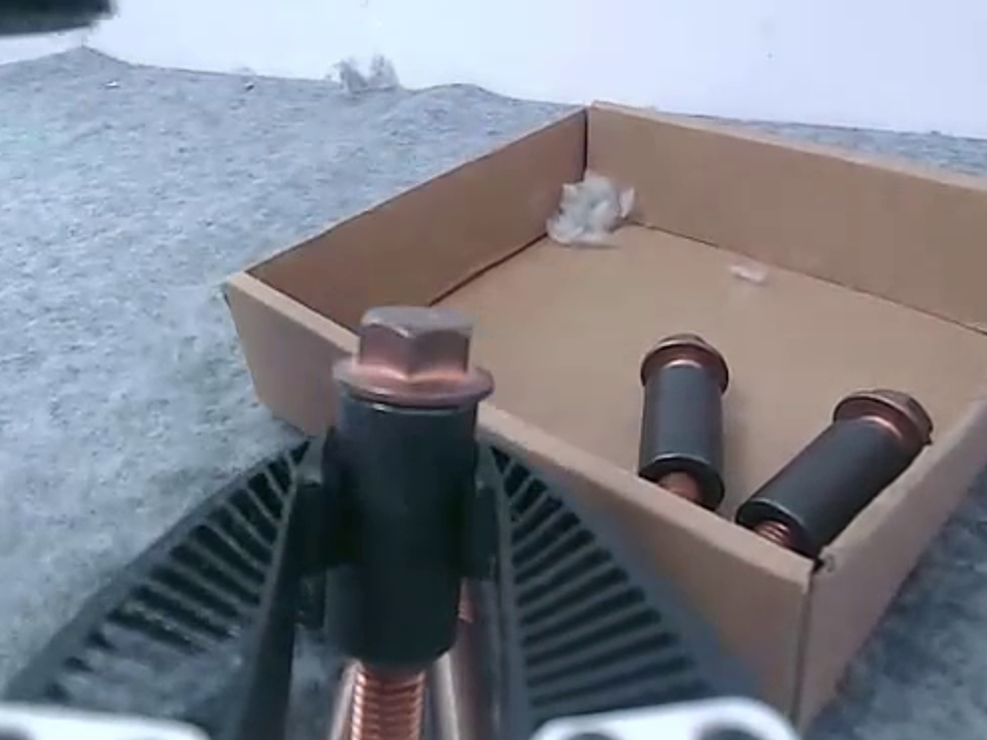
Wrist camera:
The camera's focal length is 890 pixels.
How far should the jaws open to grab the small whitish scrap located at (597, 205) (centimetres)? 2.1 centimetres
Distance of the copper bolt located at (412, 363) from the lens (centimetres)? 11.2 centimetres
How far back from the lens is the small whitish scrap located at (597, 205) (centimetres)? 30.9 centimetres
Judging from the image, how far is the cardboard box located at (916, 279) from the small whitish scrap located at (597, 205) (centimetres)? 10.1 centimetres
